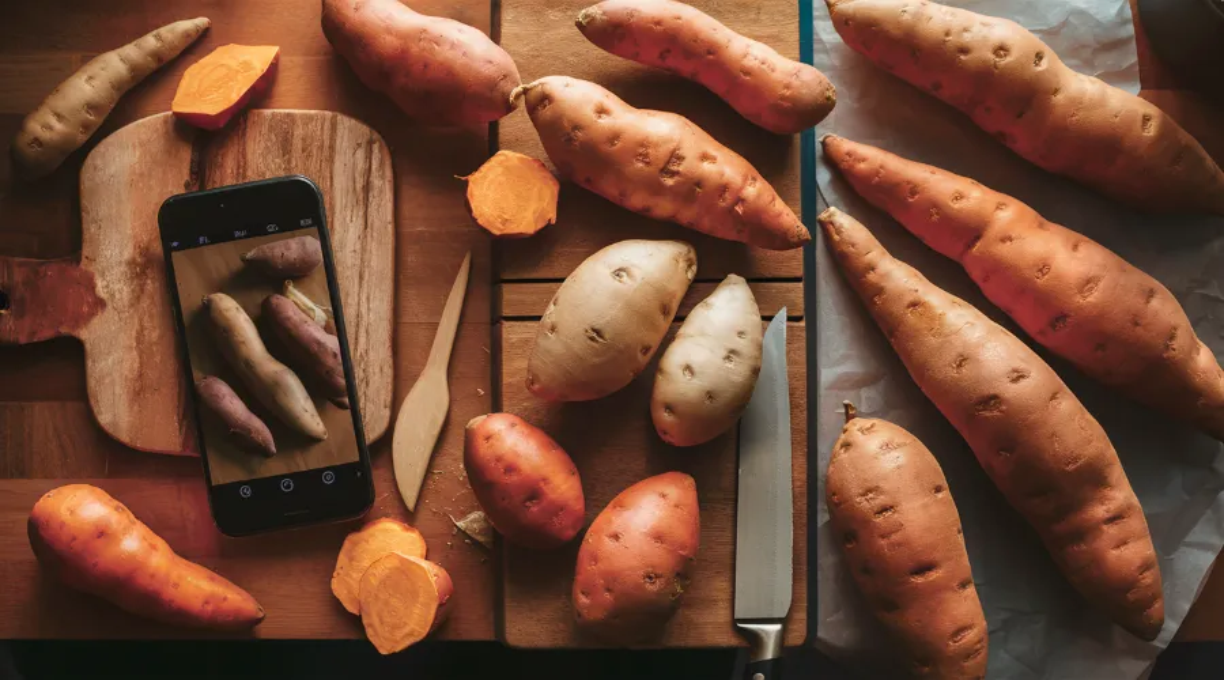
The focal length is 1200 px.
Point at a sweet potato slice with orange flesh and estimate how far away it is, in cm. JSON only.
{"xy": [223, 83], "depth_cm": 51.8}
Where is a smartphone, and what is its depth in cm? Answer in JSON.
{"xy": [226, 271], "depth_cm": 50.7}
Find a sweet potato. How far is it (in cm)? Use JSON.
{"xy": [1016, 429], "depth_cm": 48.5}
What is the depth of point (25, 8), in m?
0.535
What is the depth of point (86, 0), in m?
0.537
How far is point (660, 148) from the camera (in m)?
0.494
